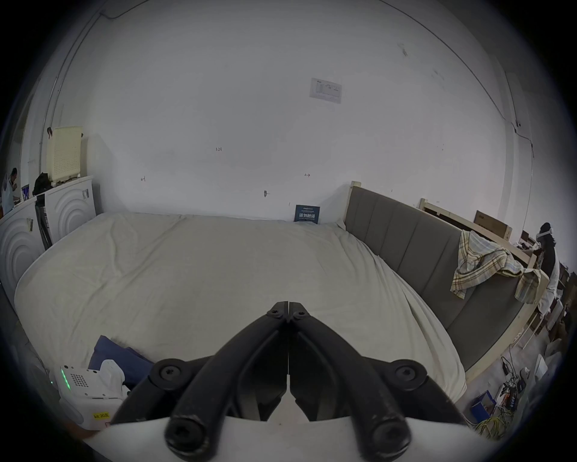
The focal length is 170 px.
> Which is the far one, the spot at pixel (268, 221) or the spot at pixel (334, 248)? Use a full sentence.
Between the spot at pixel (268, 221) and the spot at pixel (334, 248), the one lying at greater depth is the spot at pixel (268, 221).
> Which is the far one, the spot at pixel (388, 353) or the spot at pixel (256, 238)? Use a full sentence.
Between the spot at pixel (388, 353) and the spot at pixel (256, 238), the one lying at greater depth is the spot at pixel (256, 238).
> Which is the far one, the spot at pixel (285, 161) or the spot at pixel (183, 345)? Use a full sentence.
Between the spot at pixel (285, 161) and the spot at pixel (183, 345), the one lying at greater depth is the spot at pixel (285, 161).
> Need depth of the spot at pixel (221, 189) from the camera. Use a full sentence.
The camera is separated from the spot at pixel (221, 189) by 1092 mm.
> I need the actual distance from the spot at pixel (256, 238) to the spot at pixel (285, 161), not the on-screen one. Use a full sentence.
The Euclidean distance from the spot at pixel (256, 238) to the spot at pixel (285, 161) measures 561 mm.
